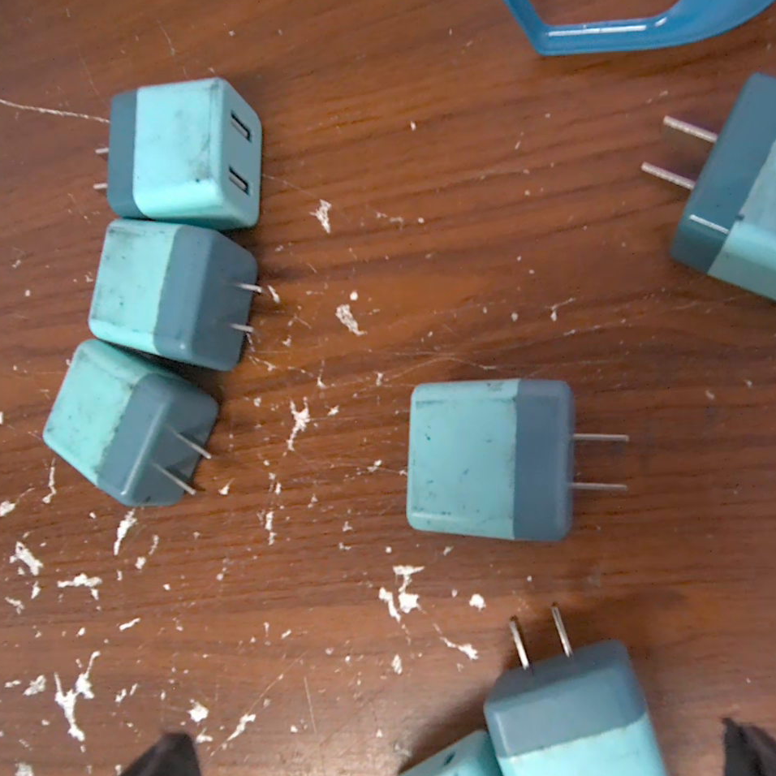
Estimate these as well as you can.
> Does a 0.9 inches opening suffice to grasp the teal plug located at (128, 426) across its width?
no
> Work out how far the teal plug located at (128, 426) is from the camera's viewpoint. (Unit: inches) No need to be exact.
7 inches
